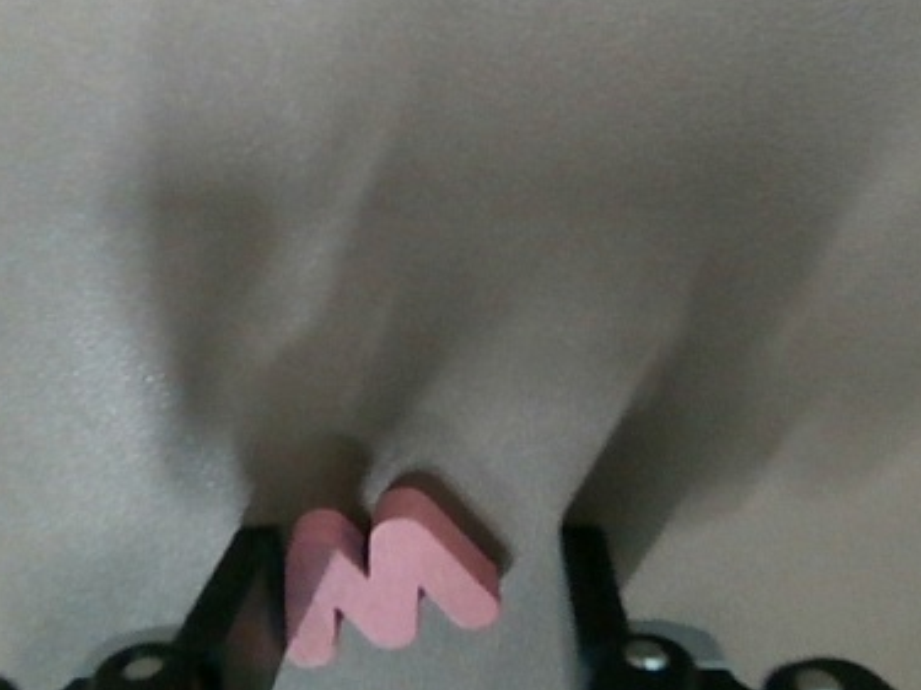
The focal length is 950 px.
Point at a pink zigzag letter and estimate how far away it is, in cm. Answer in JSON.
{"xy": [421, 556], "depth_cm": 14.5}
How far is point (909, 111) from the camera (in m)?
0.132
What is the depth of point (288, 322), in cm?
14.2
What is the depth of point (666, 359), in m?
0.145
